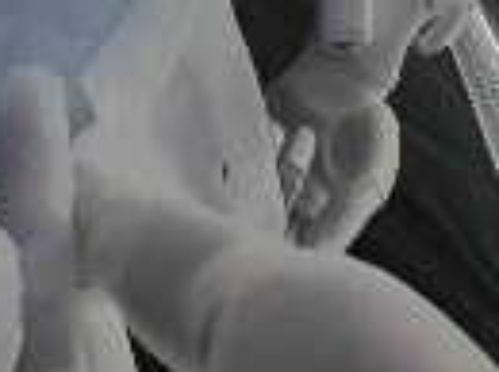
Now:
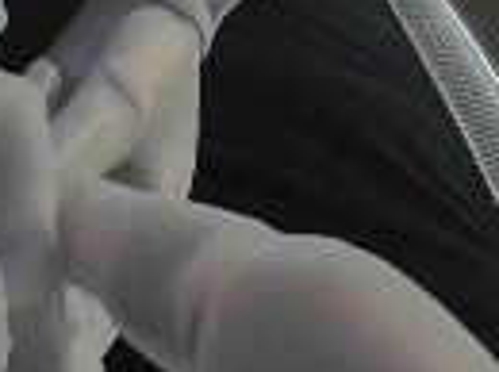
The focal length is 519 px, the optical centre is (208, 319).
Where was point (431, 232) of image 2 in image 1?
[469, 306]
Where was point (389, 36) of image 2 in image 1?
[456, 105]
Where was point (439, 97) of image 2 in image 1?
[496, 177]
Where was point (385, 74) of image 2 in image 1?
[447, 142]
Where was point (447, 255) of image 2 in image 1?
[480, 332]
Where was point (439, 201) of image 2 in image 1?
[481, 278]
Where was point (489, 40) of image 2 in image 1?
out of view
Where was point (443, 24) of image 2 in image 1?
out of view
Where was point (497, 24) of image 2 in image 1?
out of view
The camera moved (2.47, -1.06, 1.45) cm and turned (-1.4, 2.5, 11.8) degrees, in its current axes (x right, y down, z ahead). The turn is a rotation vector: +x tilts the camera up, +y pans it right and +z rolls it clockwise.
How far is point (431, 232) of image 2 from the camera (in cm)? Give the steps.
Match in image 1: (469, 306)
Lens distortion: too large to triangulate
Depth by eye ≈ 131.4 cm
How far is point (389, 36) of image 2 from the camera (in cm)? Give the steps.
Match in image 1: (456, 105)
Lens distortion: too large to triangulate
Depth by eye ≈ 184.5 cm
